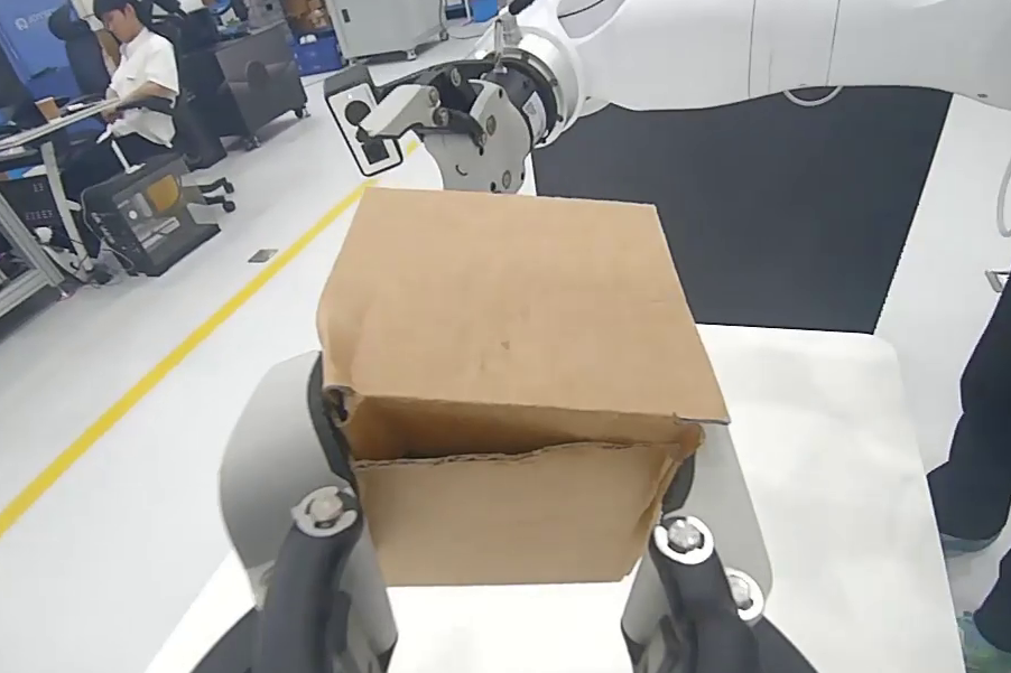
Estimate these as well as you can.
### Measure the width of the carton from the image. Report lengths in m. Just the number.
0.076

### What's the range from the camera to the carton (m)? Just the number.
0.112

